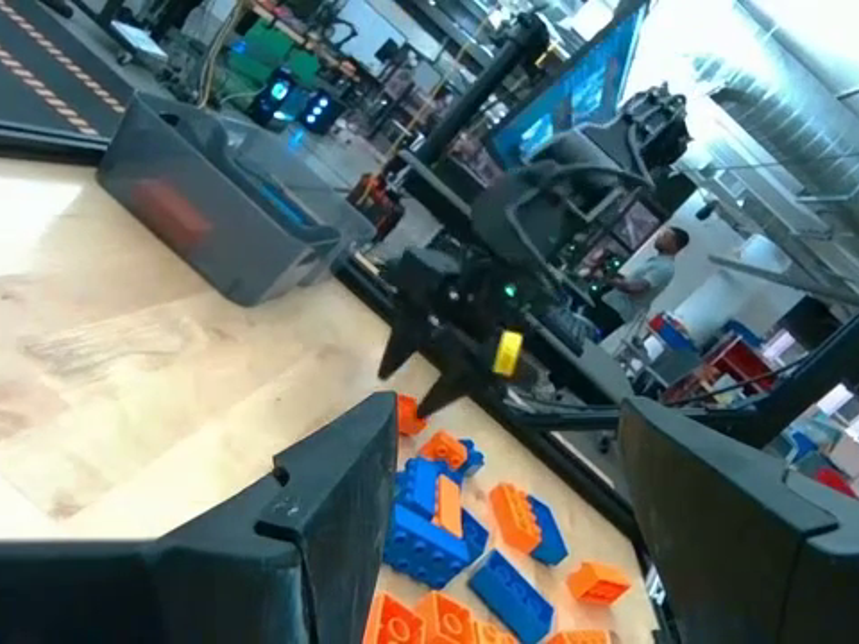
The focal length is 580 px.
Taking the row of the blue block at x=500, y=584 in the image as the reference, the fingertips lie above it.
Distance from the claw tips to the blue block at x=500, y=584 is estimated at 35.7 cm.
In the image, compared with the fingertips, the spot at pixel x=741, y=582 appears lower.
